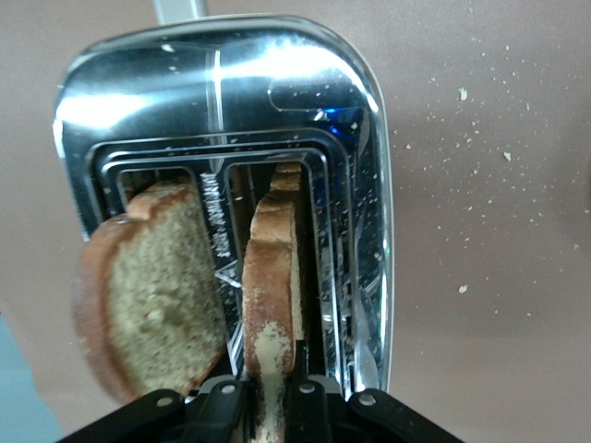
[request] What is the depth value of the spot at pixel <63, 99>?
[reply] Roughly 14.9 cm.
[request] What is the depth value of the spot at pixel <281, 409>?
[reply] Roughly 12.8 cm.
[request] What is the depth value of the spot at pixel <395, 257>?
[reply] Roughly 35.0 cm.
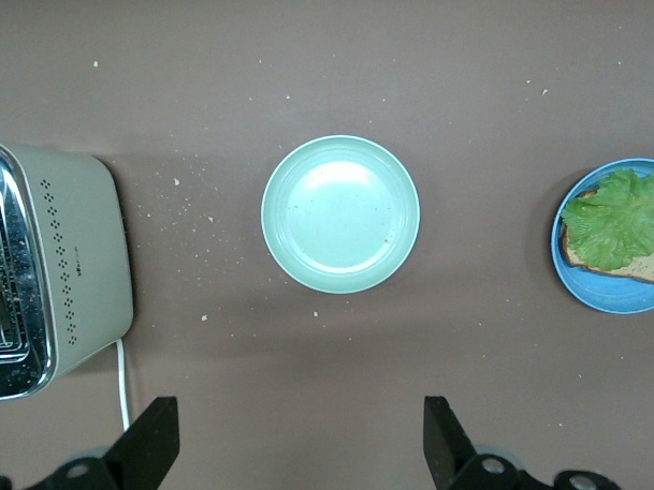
[request] What is the depth value of the spot at pixel <524, 116>?
[reply] Roughly 52.1 cm.
[request] What is the depth value of the spot at pixel <627, 52>?
[reply] Roughly 51.0 cm.
[request] What is the depth value of the spot at pixel <612, 92>?
[reply] Roughly 51.6 cm.
